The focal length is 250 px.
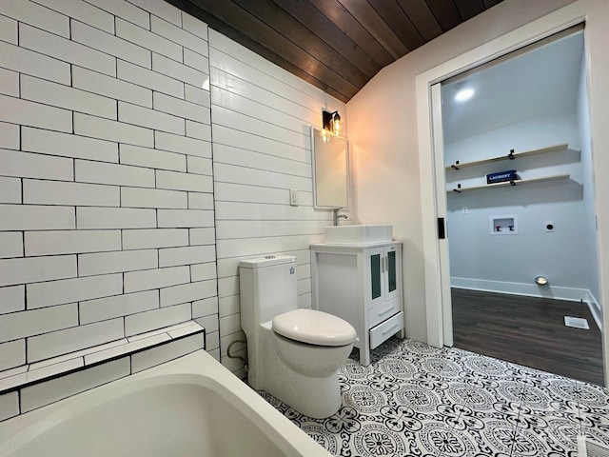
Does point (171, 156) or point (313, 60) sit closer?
point (171, 156)

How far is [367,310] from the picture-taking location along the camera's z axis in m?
1.82

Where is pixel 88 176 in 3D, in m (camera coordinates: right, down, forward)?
(-0.98, -0.24, 1.16)

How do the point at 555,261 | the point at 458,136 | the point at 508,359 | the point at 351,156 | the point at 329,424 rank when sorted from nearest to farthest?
1. the point at 329,424
2. the point at 508,359
3. the point at 351,156
4. the point at 555,261
5. the point at 458,136

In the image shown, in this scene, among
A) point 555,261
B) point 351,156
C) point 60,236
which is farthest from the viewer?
point 555,261

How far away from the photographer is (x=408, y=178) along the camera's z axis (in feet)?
7.12

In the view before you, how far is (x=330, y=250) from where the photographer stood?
204 cm

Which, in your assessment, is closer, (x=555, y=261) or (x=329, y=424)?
(x=329, y=424)

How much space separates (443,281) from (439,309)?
0.75 feet

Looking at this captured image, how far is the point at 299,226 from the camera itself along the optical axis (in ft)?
6.91

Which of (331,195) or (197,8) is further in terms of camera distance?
(331,195)

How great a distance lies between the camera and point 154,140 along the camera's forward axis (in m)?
1.36

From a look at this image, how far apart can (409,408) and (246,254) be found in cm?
129

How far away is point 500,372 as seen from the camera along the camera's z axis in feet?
5.46

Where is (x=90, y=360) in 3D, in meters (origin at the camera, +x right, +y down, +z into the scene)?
(-0.86, 0.53, 1.03)

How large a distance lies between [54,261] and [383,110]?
249 centimetres

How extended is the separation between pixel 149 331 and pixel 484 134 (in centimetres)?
448

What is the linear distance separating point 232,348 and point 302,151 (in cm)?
158

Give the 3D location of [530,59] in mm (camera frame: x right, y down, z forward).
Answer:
(1978, -1478, 2230)

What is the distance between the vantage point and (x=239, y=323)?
168 cm

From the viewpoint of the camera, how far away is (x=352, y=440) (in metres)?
1.18

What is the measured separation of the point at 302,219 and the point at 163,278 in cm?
112

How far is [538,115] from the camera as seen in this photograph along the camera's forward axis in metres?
3.17
